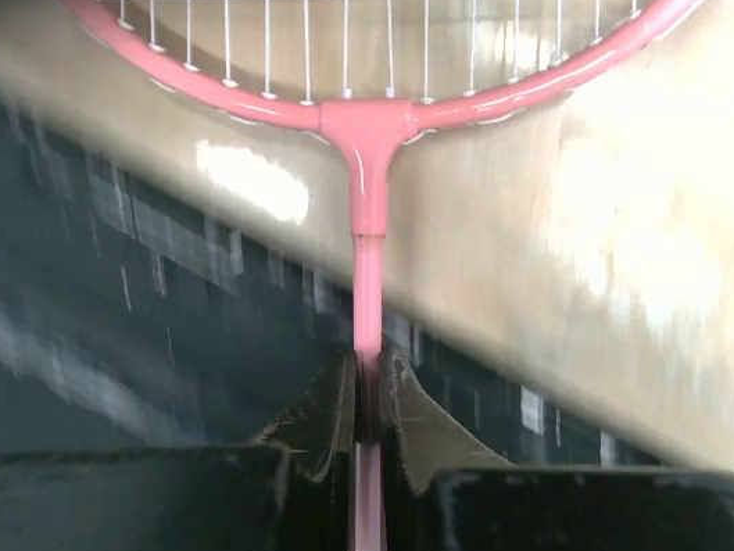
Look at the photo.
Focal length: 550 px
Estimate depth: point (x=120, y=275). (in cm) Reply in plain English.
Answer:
It's 16.1 cm away.
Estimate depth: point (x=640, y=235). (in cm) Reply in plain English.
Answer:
It's 13.9 cm away.
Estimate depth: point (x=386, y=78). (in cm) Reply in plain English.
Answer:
It's 14.2 cm away.
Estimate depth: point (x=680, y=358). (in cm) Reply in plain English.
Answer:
It's 14.3 cm away.
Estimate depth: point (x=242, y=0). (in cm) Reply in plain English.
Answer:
It's 14.5 cm away.
